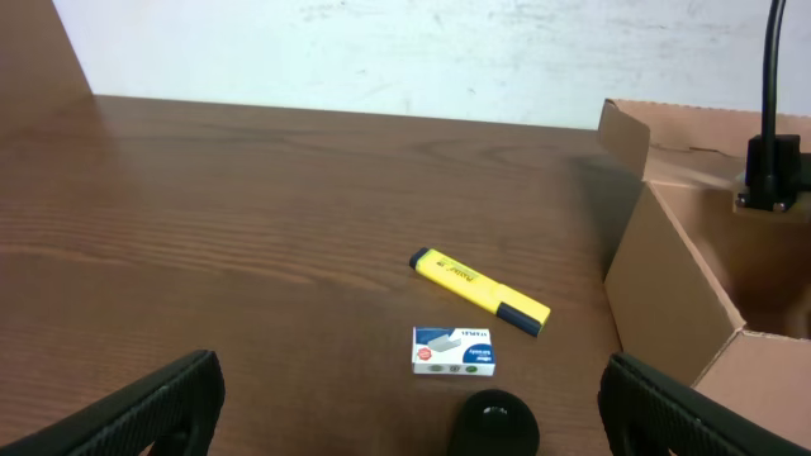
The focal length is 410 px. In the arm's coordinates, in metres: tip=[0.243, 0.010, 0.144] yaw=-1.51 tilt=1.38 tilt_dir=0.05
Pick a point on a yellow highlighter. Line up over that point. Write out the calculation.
Yellow highlighter: pixel (502, 302)
Going straight down, the gripper lands: below the picture
Error right in the picture ≈ 0.076 m
Error up in the picture ≈ 0.156 m
Picture right, in the arm's axes = (cos(yaw), sin(yaw)) = (cos(-1.51), sin(-1.51)) = (0.061, -0.998)
Picture up, in the arm's axes = (-sin(yaw), cos(yaw)) = (0.998, 0.061)
Move = error right × picture right + error up × picture up = 0.076 × (0.061, -0.998) + 0.156 × (0.998, 0.061) = (0.160, -0.066) m
Goal = tip + move = (0.243, 0.010) + (0.160, -0.066) = (0.403, -0.056) m
Length of the move = √(0.160² + (-0.066)²) = 0.173 m
Lined up already (within 0.02 m)? 0.173 ≥ 0.02, so no
